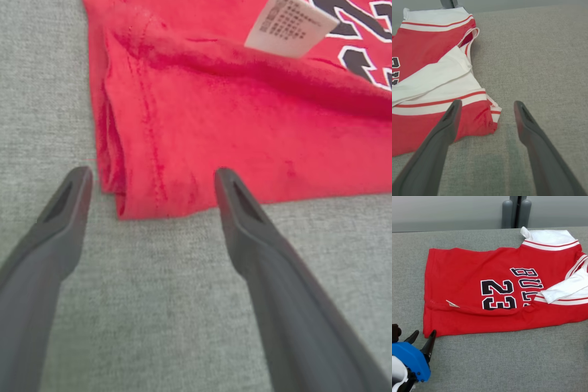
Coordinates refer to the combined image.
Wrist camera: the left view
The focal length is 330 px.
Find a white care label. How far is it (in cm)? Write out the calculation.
Pixel: (290, 22)
Edges: (277, 55), (308, 2)
Size in the image = sqrt((308 - 277)**2 + (55 - 2)**2) = 61 px
Physical size ~ 2.6 cm
Depth = focal length * physical size / size in the image = 330 * 2.6 / 61 = 14.1 cm
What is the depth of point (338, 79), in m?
0.157
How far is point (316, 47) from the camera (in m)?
0.183
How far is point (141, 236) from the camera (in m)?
0.124
